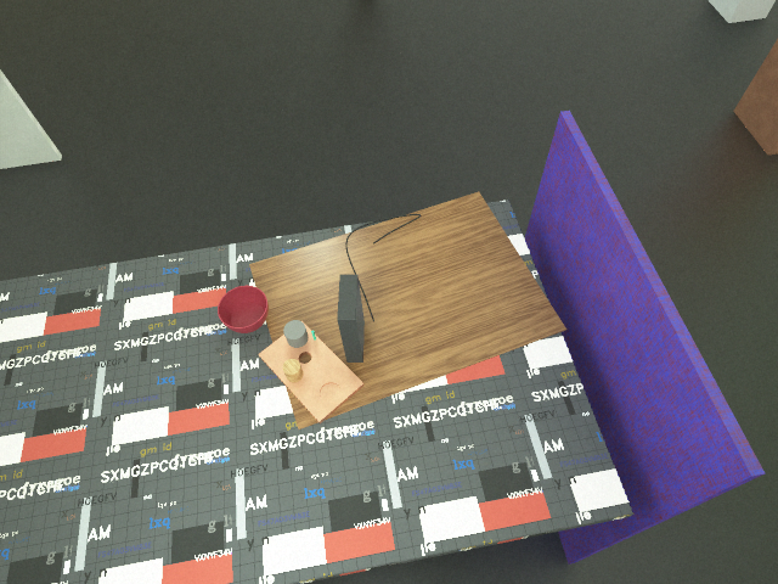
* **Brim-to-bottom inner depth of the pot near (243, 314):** 4.6 centimetres
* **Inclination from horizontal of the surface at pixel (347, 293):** 0 deg
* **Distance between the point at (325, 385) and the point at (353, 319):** 19.4 centimetres
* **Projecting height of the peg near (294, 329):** 3.8 centimetres
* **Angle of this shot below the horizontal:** 58 deg
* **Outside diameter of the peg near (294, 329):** 4.6 centimetres
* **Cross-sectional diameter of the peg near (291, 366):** 3.5 centimetres
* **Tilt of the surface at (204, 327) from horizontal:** 0 deg
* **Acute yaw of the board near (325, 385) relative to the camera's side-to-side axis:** 47 deg
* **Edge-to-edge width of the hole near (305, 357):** 2.7 centimetres
